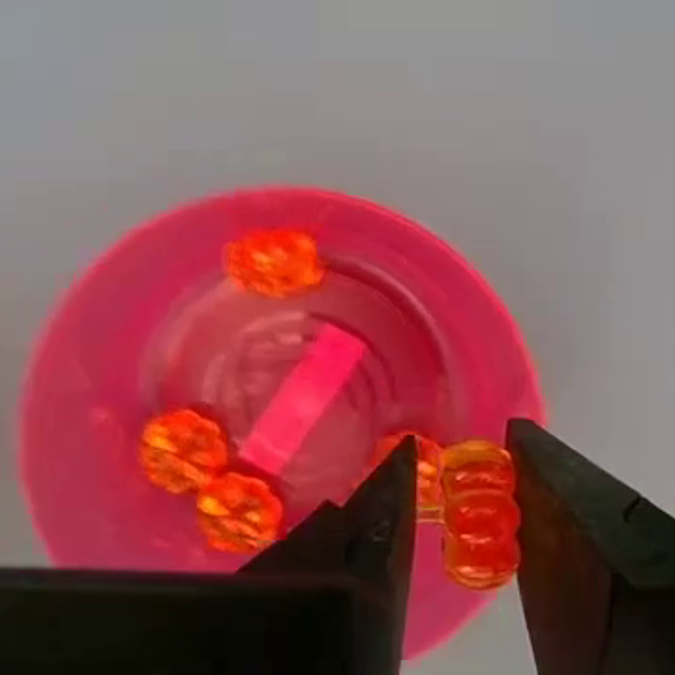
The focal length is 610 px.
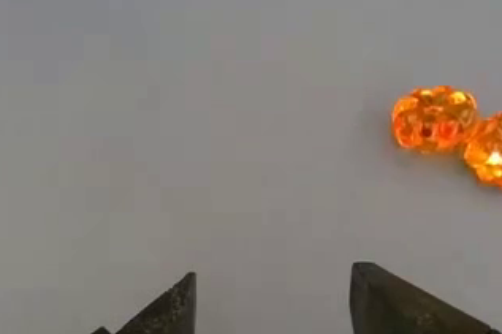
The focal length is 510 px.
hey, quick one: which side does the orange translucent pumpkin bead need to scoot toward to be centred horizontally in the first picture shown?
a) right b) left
a
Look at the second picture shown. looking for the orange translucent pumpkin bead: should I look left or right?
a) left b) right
b
